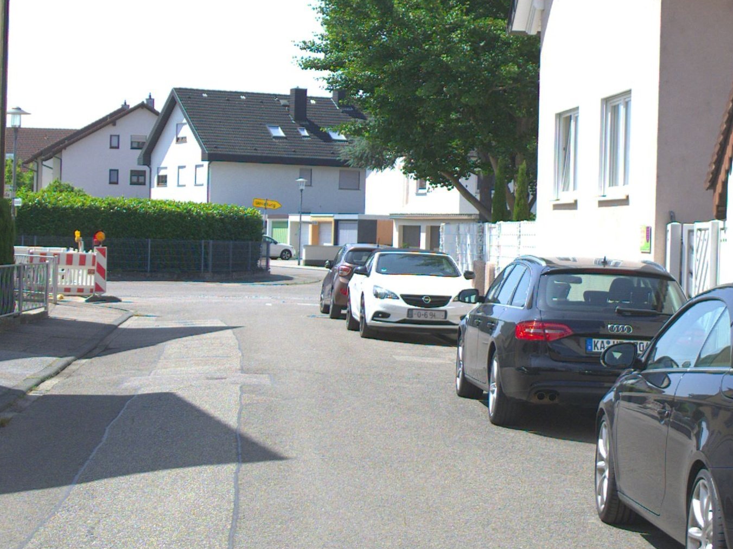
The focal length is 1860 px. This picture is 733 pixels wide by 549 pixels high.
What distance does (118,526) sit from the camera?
9699 mm

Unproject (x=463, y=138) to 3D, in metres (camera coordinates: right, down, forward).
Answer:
(2.11, -2.93, 40.28)

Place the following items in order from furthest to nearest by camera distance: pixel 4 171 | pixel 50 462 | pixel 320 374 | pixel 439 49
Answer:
1. pixel 439 49
2. pixel 4 171
3. pixel 320 374
4. pixel 50 462

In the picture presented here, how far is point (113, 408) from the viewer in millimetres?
17040

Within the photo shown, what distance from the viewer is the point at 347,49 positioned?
4229 centimetres

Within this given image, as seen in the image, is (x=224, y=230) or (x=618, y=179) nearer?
(x=618, y=179)

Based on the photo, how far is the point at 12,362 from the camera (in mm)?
21662

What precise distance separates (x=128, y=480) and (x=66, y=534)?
79.0 inches

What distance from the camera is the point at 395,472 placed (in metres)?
12.1

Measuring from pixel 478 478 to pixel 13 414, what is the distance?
5643 mm

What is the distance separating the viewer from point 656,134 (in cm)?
2287

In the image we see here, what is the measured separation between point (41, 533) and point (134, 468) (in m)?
2.59

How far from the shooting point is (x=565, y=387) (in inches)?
581

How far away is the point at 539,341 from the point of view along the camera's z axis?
14682 mm

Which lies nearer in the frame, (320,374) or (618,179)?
(320,374)

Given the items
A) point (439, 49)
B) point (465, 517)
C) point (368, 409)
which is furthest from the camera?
point (439, 49)

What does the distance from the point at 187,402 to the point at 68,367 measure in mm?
5173

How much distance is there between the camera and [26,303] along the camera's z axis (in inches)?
1232

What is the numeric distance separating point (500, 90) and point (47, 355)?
56.2 feet

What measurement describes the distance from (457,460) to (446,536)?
10.7 ft

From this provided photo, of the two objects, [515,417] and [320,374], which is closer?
[515,417]

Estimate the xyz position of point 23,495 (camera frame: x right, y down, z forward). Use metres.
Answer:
(-2.07, 1.33, 11.23)

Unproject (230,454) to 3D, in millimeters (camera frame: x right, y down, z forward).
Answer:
(-939, 1237, 12815)
